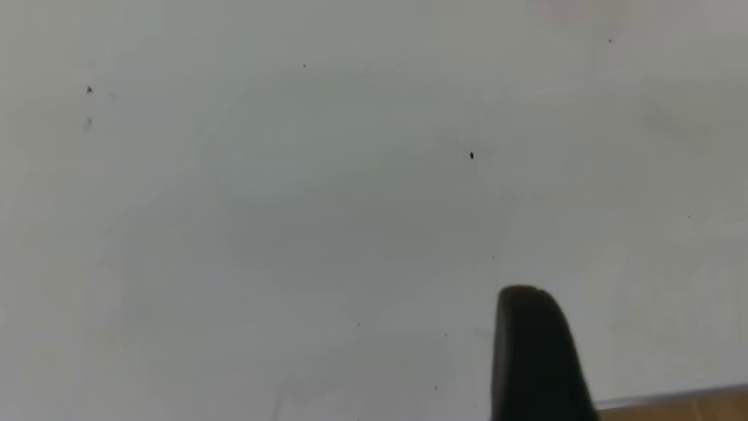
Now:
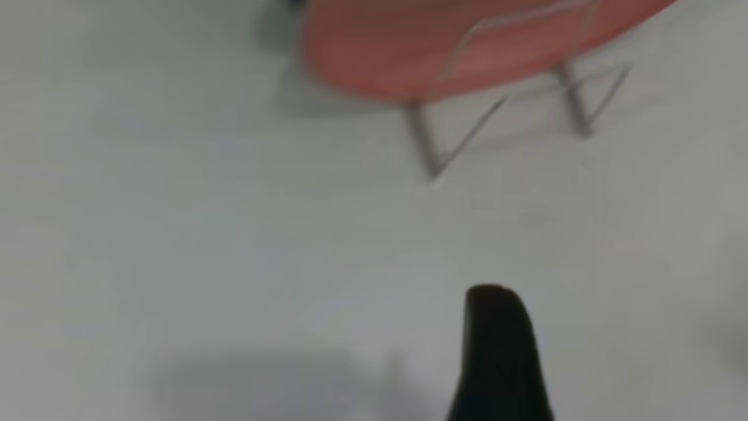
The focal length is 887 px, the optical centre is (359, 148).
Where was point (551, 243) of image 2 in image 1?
[608, 26]
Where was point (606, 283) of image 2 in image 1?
[657, 60]
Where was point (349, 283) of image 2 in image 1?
[421, 42]
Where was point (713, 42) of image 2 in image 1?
out of view
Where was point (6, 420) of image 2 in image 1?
[116, 111]
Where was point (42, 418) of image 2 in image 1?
[146, 114]
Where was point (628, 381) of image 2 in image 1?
[672, 137]
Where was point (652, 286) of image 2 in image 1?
[701, 66]
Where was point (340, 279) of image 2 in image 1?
[414, 38]
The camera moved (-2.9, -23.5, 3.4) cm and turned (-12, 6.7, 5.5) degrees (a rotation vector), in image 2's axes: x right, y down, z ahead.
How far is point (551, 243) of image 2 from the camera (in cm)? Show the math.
Same point in image 1: (608, 26)
Lens distortion: small
Corrected for the turn = (608, 26) rotated by (12, -6.7, -5.5) degrees = (487, -186)
Disparity in y = -186 - 243 = -429 px
Pixels from centre = -186 - 148 = -334 px
Depth = (focal length * move down - pixels from centre * move ahead) / disparity = (887 * (-23.5) - (-334) * 3.4) / (-429) = (-20844.5 - (-1135.6)) / (-429) = -19708.9 / (-429) = 45.9 cm
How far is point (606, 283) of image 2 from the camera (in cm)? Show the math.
Same point in image 1: (657, 60)
Lens distortion: small
Corrected for the turn = (657, 60) rotated by (12, -6.7, -5.5) degrees = (537, -153)
Disparity in y = -153 - 283 = -436 px
Pixels from centre = -153 - 148 = -301 px
Depth = (focal length * move down - pixels from centre * move ahead) / disparity = (887 * (-23.5) - (-301) * 3.4) / (-436) = (-20844.5 - (-1023.4)) / (-436) = -19821.1 / (-436) = 45.5 cm
